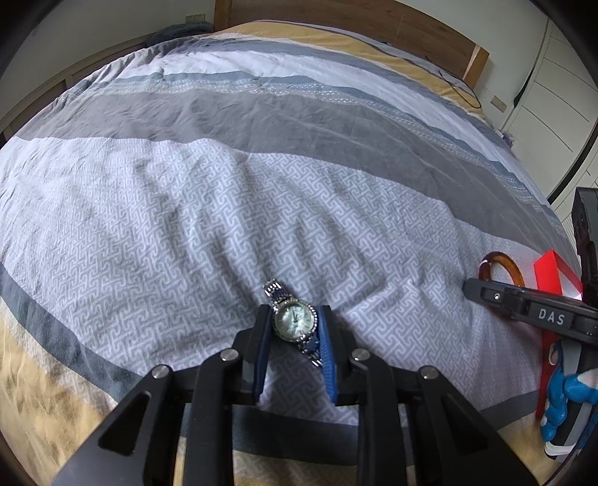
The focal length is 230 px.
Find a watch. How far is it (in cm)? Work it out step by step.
Position in the image: (295, 317)
Opposite edges: (281, 339), (308, 303)
Size in pixels = sqrt((308 - 281)**2 + (339 - 303)**2) = 45 px
Physical size ~ 2.2 cm
Depth = focal length * physical size / size in pixels = 230 * 2.2 / 45 = 11.2 cm
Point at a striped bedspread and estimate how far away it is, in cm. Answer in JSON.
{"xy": [322, 161], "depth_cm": 17.6}
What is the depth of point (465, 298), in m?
0.134
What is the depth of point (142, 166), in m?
0.146
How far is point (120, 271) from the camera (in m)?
0.101
